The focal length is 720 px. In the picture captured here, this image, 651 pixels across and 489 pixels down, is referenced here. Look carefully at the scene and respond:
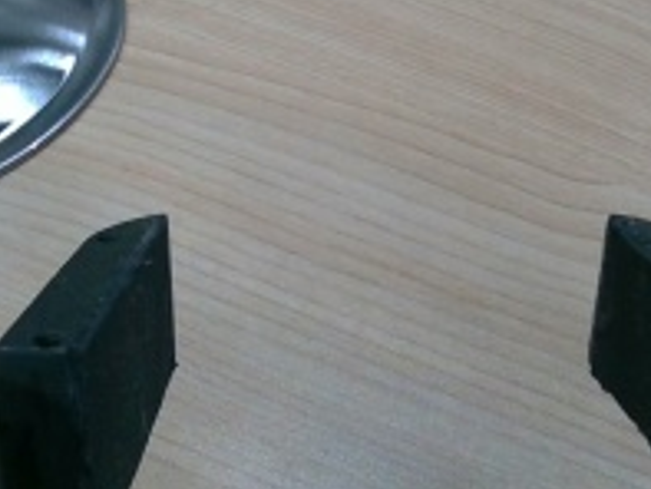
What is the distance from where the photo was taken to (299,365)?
16.4 cm

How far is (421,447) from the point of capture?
0.154m

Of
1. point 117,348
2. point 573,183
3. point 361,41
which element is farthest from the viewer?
point 361,41

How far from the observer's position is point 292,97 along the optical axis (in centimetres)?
20.9

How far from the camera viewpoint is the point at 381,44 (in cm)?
22.3

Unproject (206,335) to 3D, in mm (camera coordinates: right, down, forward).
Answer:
(-28, 21, 167)

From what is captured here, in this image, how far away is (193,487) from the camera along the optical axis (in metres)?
0.148

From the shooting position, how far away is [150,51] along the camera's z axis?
219mm

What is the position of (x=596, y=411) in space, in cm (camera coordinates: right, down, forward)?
(6.0, 3.7, 15.9)

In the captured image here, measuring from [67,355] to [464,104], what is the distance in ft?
0.542

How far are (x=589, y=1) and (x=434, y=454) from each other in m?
0.164

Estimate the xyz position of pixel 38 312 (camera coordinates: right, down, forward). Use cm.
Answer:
(-3.0, 0.7, 7.4)

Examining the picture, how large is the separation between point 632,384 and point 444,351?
2.91 inches

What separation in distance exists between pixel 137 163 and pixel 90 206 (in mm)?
18

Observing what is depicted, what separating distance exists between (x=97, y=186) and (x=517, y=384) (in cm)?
11.7

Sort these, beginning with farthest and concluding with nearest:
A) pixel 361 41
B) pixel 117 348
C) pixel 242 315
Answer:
pixel 361 41
pixel 242 315
pixel 117 348

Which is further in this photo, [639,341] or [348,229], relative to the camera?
[348,229]

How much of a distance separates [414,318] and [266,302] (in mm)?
35

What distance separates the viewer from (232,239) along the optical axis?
0.597ft

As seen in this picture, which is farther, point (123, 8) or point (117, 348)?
point (123, 8)

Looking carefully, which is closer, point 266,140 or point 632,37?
point 266,140

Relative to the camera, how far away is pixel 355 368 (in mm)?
164

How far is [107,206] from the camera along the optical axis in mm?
187
